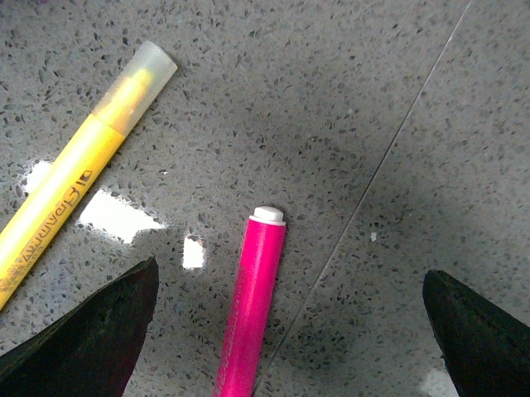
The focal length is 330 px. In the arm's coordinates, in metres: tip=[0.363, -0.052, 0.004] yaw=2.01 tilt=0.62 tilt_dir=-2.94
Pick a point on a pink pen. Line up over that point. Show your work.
Pink pen: at (266, 225)
Spot straight below the gripper: (273, 265)
Offset right in the image ~ -0.004 m
Offset up in the image ~ 0.015 m
Image right, in the arm's axes = (cos(yaw), sin(yaw)) = (cos(2.01), sin(2.01)) = (-0.425, 0.905)
Image up, in the arm's axes = (-sin(yaw), cos(yaw)) = (-0.905, -0.425)
Move = offset right * image right + offset up * image up = -0.004 * (-0.425, 0.905) + 0.015 * (-0.905, -0.425) = (-0.012, -0.010) m
Target = tip + move = (0.363, -0.052) + (-0.012, -0.010) = (0.351, -0.062) m
Distance to move = sqrt((-0.012)**2 + (-0.010)**2) = 0.016 m
Lined up to begin with (within 0.02 m)? 0.016 < 0.02, so yes
